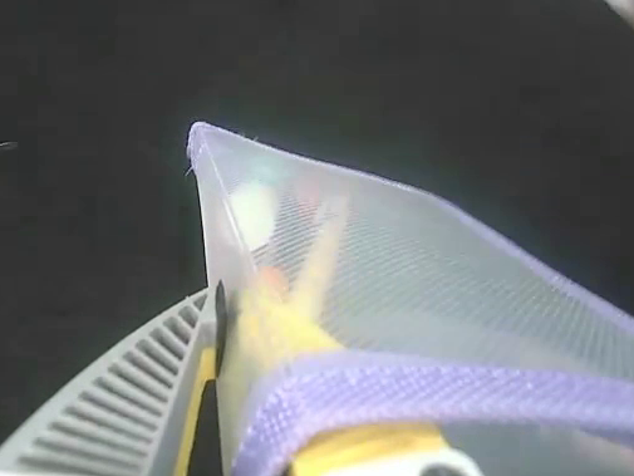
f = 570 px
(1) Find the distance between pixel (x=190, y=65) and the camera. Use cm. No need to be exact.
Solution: Its depth is about 33 centimeters.
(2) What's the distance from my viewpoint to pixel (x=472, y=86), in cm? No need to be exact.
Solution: Maybe 35 centimeters.
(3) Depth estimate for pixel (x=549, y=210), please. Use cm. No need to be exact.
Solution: Somewhere near 34 centimeters.
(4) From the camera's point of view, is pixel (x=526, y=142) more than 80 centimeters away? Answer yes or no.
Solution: no
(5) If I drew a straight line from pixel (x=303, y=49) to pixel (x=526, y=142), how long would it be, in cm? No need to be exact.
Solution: Somewhere around 15 centimeters.
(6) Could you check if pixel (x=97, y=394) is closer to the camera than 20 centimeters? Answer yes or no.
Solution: yes
